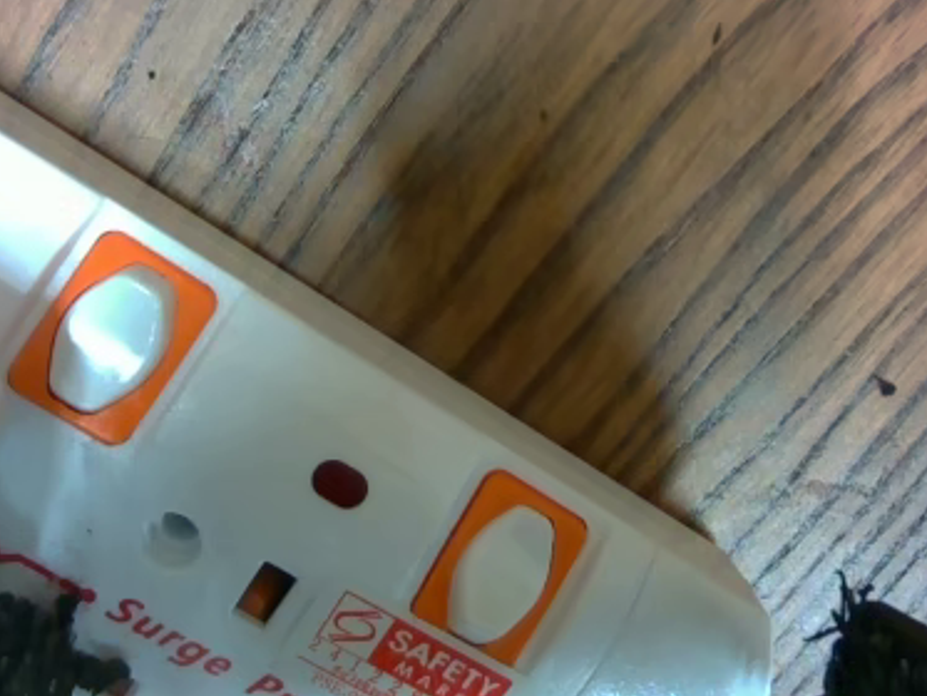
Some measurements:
Using the usual image convention with the origin at the top-left corner, which has a greater row index: the white elongated power strip or the orange-framed switch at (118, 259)?
The white elongated power strip.
Is the left half of the image free of the orange-framed switch?
No.
In pixel coordinates, is x of the white elongated power strip minus x of the orange-framed switch positive or negative?
Positive.
If you cropped rows off the top of the photo one at a time, which of the orange-framed switch or the white elongated power strip would disappear first?
The orange-framed switch.
